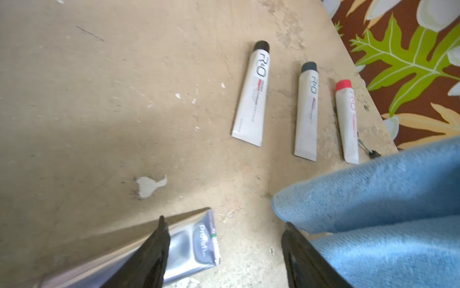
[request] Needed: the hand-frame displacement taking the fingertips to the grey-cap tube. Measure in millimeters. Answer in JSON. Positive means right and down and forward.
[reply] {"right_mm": 137, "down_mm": -4, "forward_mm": 207}
